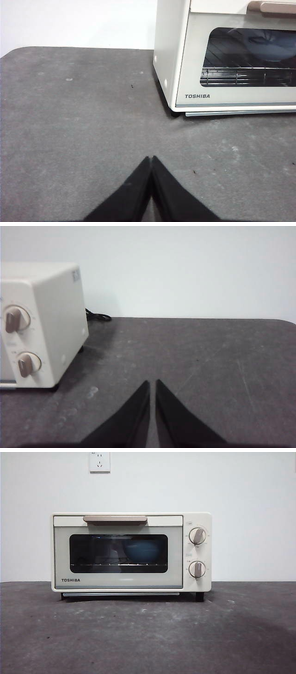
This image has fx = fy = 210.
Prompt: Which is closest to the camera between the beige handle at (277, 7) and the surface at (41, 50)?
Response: beige handle at (277, 7)

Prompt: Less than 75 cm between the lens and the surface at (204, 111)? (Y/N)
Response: Y.

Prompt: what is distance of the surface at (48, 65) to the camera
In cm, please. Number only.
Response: 53.6

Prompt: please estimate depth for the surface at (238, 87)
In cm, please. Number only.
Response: 33.8

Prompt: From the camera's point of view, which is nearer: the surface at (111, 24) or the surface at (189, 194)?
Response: surface at (189, 194)

